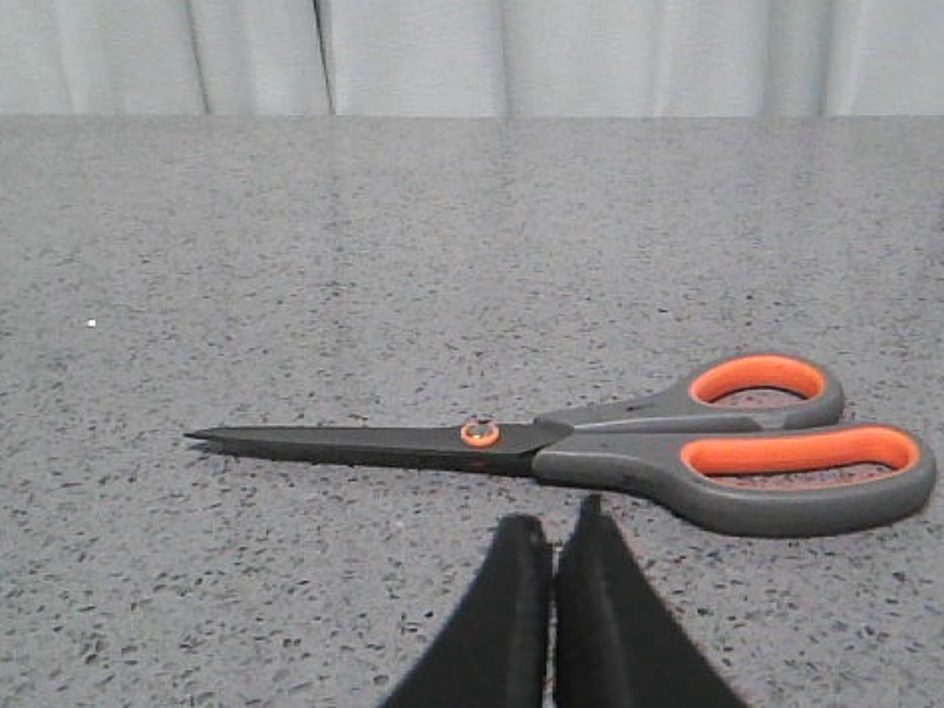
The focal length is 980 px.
Distance from the claw tips to the scissors at <601, 446> is estimated at 5.6 inches.
